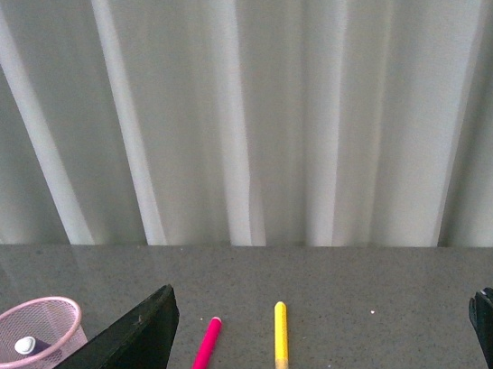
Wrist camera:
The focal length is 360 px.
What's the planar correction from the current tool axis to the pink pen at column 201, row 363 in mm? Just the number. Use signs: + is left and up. [+110, -283]
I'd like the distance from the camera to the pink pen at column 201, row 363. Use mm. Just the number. 414
